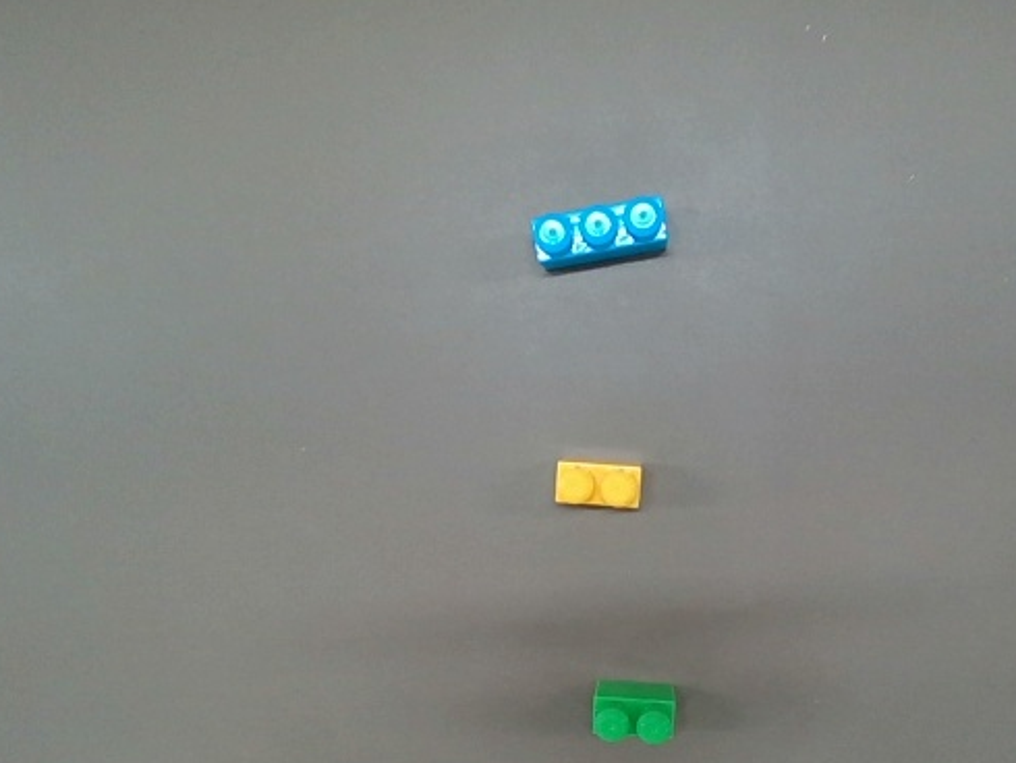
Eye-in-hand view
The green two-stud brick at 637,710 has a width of 4.1 centimeters.
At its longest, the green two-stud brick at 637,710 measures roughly 6.2 centimeters.
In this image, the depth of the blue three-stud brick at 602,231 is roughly 56.5 centimeters.
